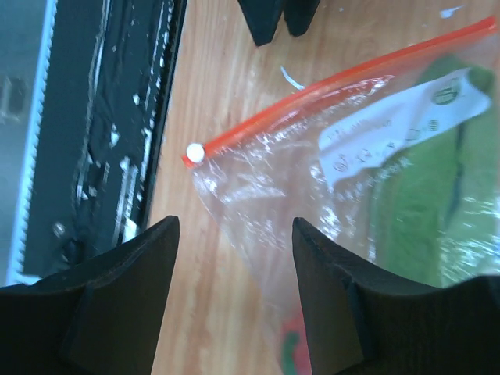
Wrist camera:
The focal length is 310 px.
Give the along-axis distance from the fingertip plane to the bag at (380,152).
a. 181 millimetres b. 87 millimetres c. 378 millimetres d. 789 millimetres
b
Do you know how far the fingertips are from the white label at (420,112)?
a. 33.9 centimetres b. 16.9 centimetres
b
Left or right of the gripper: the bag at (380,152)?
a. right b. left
a
